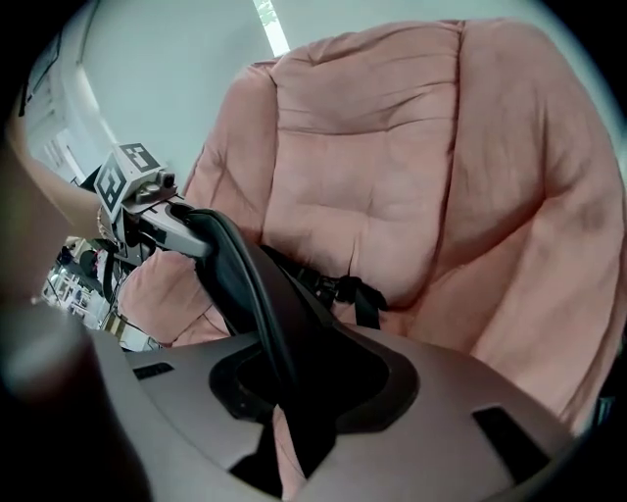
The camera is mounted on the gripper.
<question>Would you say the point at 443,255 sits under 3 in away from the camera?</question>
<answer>no</answer>
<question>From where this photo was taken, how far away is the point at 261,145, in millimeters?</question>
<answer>285 mm</answer>
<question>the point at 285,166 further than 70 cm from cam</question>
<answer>no</answer>
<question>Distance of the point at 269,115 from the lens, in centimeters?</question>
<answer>26.5 cm</answer>
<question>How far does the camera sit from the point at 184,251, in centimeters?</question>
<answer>14.6 cm</answer>
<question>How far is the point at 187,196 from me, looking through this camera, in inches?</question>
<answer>10.4 in</answer>
